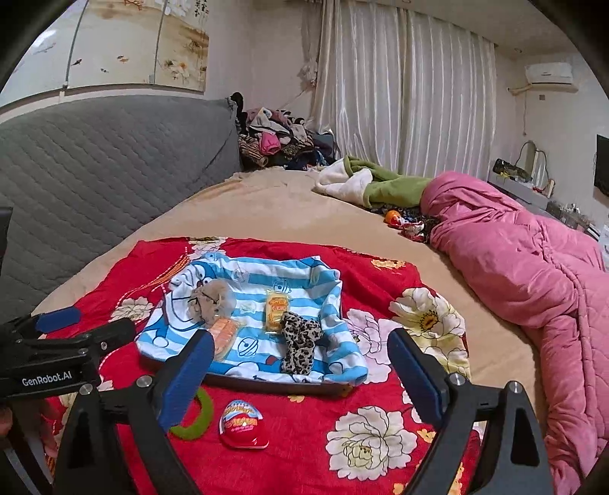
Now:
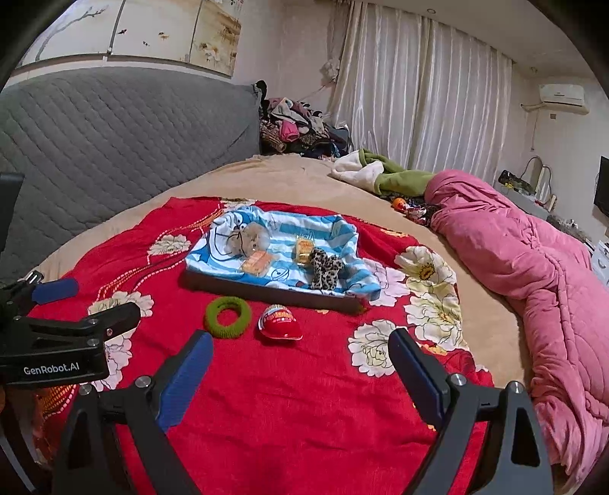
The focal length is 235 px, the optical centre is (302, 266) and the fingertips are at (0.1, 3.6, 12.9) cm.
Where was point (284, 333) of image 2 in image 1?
[248, 439]
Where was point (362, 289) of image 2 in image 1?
[344, 376]
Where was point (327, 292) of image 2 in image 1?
[300, 377]
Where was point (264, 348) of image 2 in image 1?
[228, 454]
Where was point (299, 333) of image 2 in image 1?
[266, 437]
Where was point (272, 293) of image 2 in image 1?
[235, 382]
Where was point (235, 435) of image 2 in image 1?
out of view
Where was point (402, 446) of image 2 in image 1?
out of view
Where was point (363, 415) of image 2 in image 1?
out of view
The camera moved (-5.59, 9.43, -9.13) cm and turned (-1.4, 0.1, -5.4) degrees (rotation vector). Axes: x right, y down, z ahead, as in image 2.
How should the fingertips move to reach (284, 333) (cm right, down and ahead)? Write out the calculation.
Same point in image 1: (248, 439)
Lens distortion: too large to triangulate
Depth ≈ 29.6 cm
Right of the camera ≈ -2.3 cm
Down from the camera ≈ 8.7 cm
Offset = (right, down, depth) - fingertips = (-2.3, 8.7, 29.6) - (0.1, 3.6, 12.9) = (-2.4, 5.1, 16.7) cm
Between the fingers? no
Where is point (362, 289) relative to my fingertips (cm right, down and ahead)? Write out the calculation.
Same point in image 1: (344, 376)
Lens distortion: too large to triangulate
Depth ≈ 34.8 cm
Right of the camera ≈ 9.2 cm
Down from the camera ≈ 3.6 cm
Offset = (right, down, depth) - fingertips = (9.2, 3.6, 34.8) - (0.1, 3.6, 12.9) = (9.1, 0.0, 21.9) cm
Between the fingers? no
